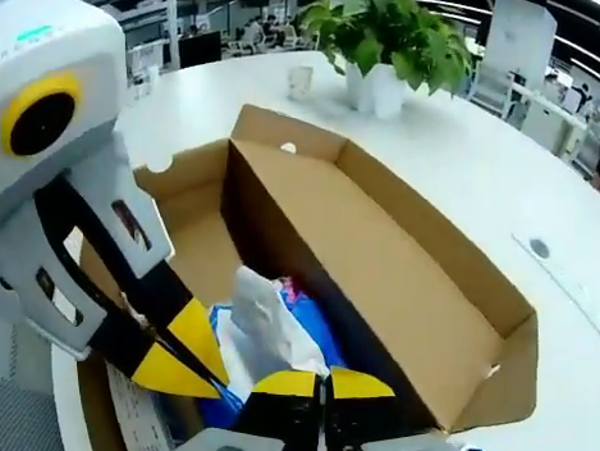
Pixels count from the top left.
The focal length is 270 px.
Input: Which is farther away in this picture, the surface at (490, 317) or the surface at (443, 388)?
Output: the surface at (490, 317)
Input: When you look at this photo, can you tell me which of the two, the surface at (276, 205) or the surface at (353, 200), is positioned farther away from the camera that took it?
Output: the surface at (353, 200)
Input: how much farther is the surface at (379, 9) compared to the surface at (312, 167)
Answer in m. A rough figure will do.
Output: 0.06 meters
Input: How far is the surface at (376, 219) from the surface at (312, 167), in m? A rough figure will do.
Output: 0.09 meters
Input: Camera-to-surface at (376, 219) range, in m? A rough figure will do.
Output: 0.25 meters
